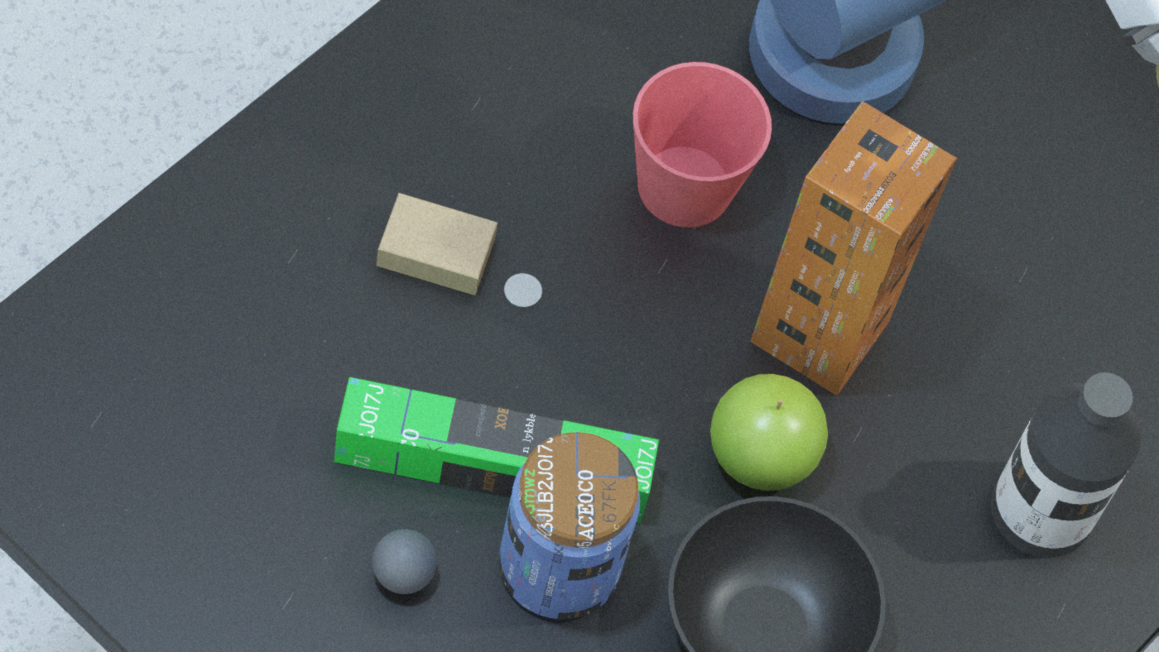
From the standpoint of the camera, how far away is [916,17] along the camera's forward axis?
210.8 centimetres

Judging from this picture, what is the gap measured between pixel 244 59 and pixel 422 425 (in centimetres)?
115.0

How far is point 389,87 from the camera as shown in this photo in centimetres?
207.6

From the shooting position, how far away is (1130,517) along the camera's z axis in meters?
1.982

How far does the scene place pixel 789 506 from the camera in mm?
1909

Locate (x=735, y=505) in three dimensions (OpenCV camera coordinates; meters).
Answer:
(0.097, 0.111, 1.901)

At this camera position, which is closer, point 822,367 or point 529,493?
point 529,493

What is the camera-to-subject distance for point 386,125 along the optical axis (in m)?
2.062

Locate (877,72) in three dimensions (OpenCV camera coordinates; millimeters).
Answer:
(203, -172, 2083)

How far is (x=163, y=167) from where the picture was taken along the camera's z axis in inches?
114.93

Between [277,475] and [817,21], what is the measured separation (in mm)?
462

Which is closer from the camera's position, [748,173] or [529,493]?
[529,493]

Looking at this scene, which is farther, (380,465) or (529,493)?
(380,465)

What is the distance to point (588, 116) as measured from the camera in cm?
208.2

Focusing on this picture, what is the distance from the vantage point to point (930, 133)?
6.909ft

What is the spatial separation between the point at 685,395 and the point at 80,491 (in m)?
0.391

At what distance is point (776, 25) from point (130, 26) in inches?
42.06
